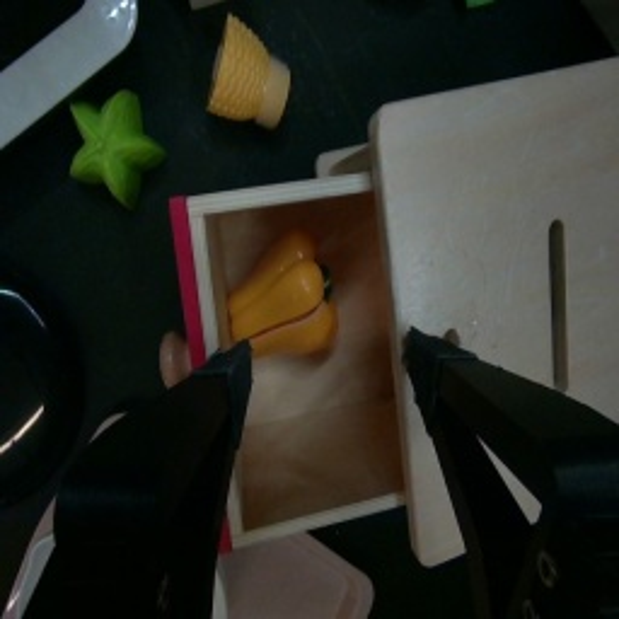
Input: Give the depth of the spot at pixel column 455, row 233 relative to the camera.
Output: 15.7 cm.
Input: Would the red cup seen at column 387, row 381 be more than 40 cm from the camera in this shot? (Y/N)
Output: I can't tell, because I don't see any red cup.
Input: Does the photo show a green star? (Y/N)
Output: Y
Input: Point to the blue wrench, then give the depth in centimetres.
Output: I can't answer that: there isn't a blue wrench in the photo.
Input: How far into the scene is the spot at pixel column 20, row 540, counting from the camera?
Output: The depth is 23.6 cm.
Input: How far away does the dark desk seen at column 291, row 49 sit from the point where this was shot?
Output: 23.7 cm from the camera.
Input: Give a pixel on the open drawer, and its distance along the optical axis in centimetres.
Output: column 286, row 363, 24.0 cm
